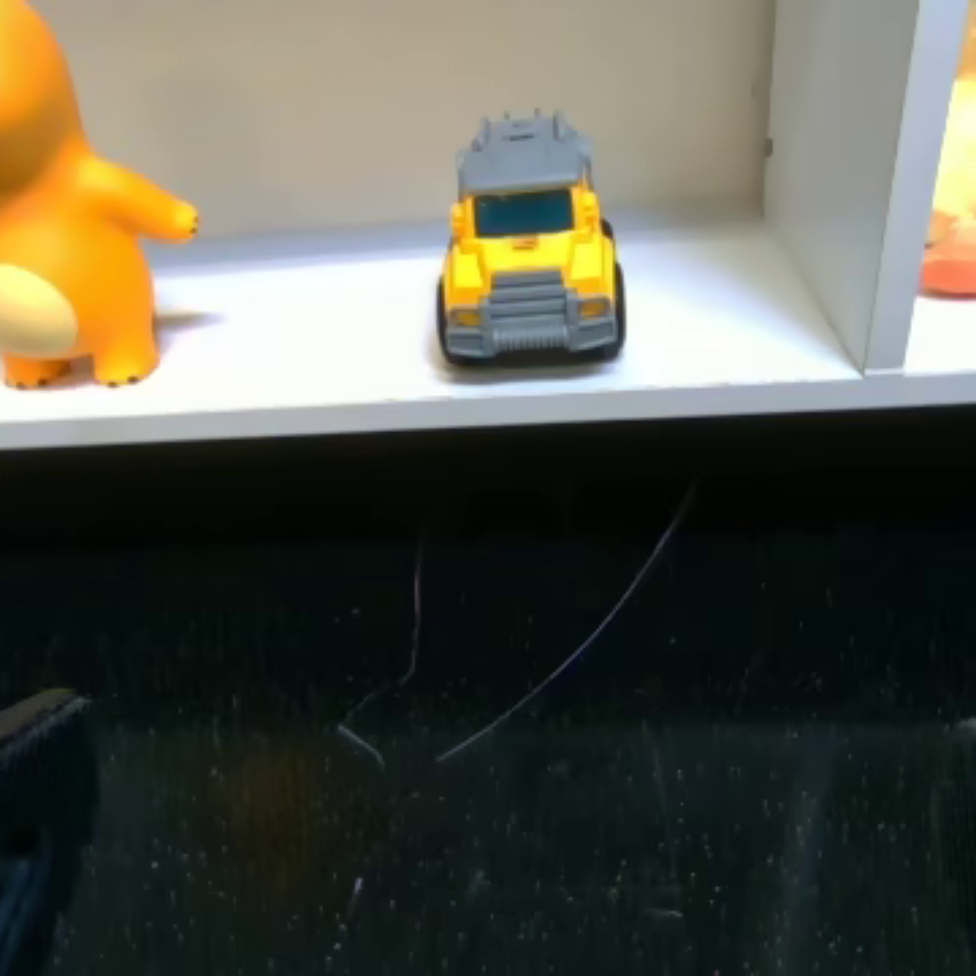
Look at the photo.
(1) Find the true width of the yellow truck. [inches]
Solution: A grasp on the yellow truck requires a jaw opening of about 2 inches.
(2) Tell me the distance between the camera and the yellow truck. [inches]
Solution: The distance from the camera to the yellow truck is 11 inches.
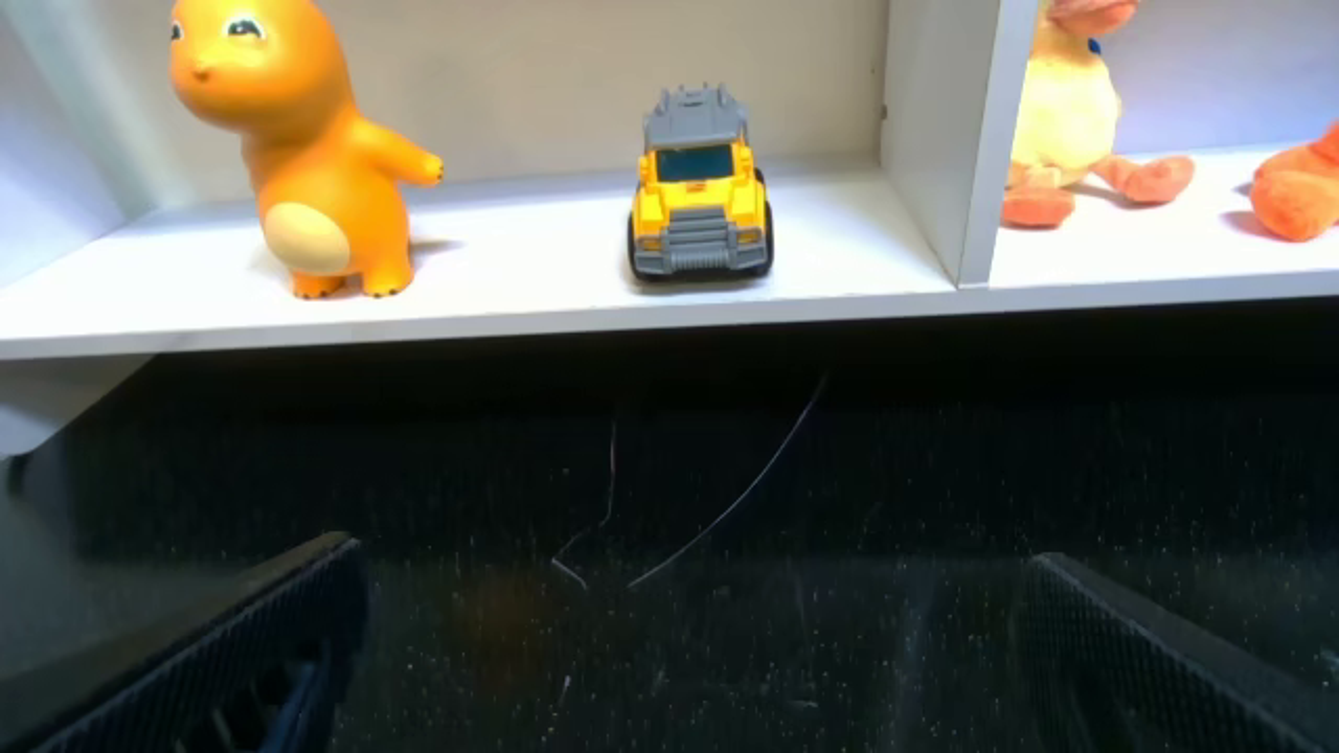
(3) Tell me the distance between the camera and the black table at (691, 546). [inches]
Solution: The distance from the camera to the black table is 12 inches.
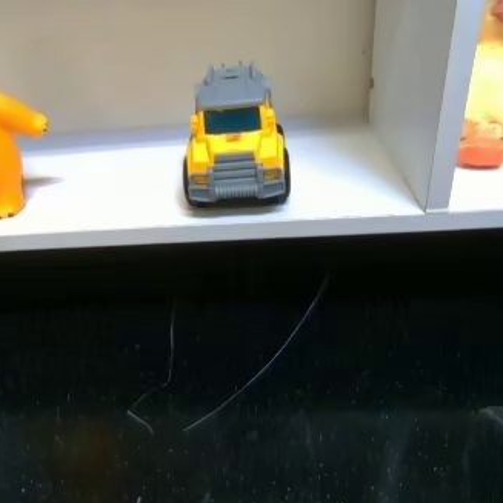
(4) Tell me the distance between the camera and the truck. [inches]
Solution: The distance from the camera to the truck is 11 inches.
